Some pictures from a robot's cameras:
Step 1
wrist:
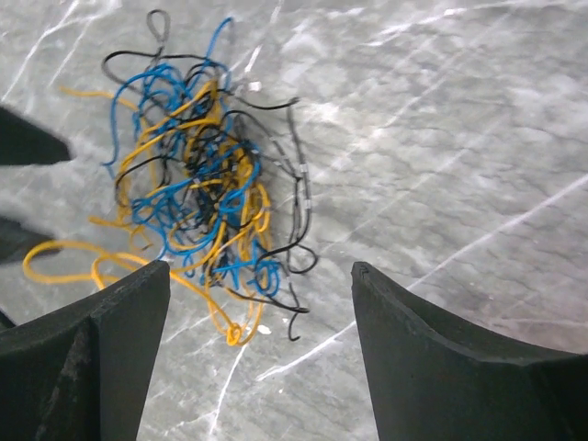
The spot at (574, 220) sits 7.2 in from the camera.
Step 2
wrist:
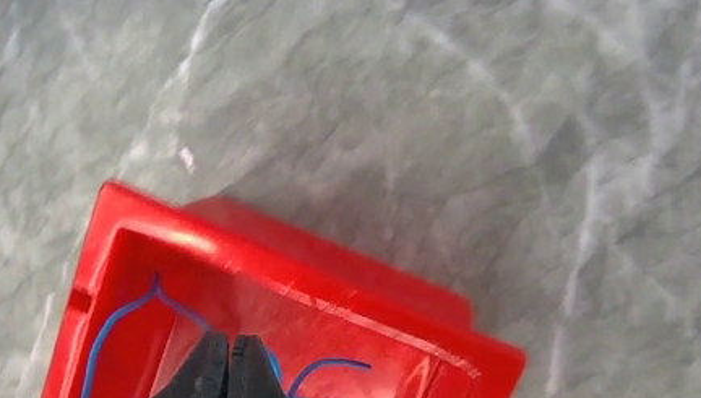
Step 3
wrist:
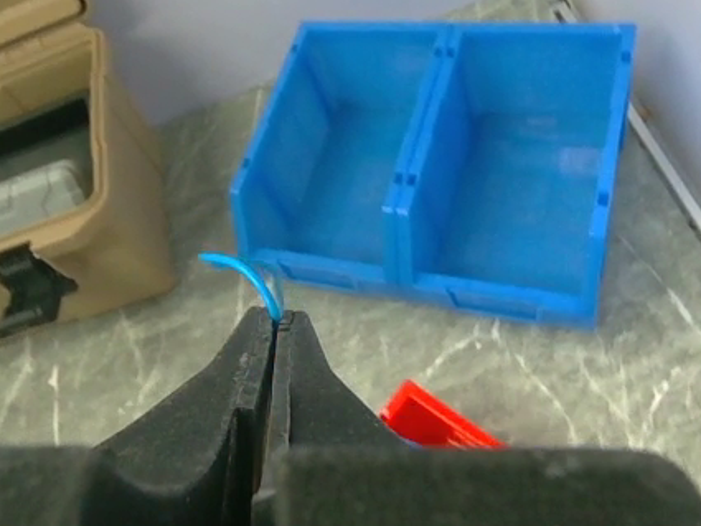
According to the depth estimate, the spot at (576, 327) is 23.5 in from the camera.
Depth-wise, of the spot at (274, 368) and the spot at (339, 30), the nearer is the spot at (274, 368).
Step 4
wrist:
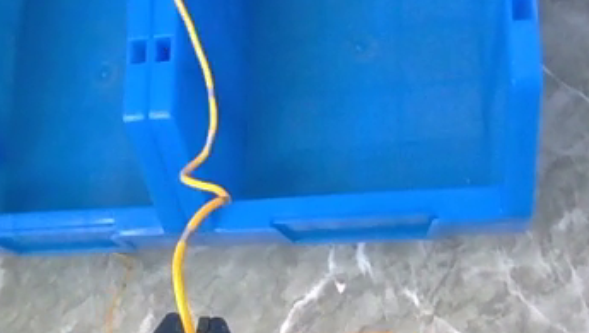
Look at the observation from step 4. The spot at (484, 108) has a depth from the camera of 15.5 in.
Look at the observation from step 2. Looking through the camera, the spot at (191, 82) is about 10.2 in away.
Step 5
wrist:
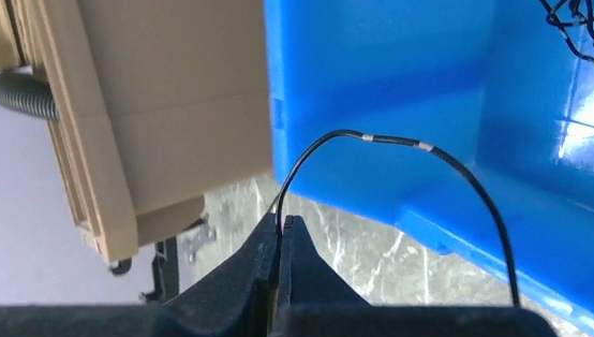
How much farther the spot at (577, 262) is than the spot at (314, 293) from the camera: 3.6 in.
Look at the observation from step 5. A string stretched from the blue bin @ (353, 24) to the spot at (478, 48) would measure 2.8 in.
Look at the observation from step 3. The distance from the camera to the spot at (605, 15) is 28.9 in.
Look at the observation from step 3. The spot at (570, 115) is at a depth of 26.7 in.
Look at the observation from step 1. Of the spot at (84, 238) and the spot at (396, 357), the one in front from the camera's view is the spot at (396, 357).
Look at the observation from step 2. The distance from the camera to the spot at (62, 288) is 10.8 in.
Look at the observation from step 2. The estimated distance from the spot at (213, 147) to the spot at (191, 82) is 1.0 in.
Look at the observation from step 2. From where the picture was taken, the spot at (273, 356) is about 10.3 in away.
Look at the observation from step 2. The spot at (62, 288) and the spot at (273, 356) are 3.7 in apart.
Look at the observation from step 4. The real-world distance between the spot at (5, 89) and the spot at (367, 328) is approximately 10.2 in.
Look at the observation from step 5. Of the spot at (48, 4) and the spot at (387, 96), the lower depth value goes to the spot at (387, 96).
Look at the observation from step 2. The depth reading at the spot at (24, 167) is 10.7 in.
